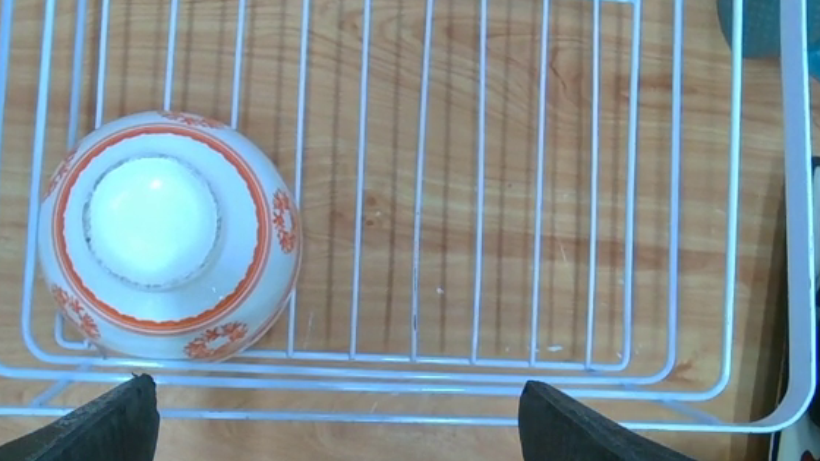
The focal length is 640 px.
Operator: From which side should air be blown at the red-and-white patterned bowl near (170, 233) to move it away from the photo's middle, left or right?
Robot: right
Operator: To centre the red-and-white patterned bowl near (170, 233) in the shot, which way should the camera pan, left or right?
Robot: left
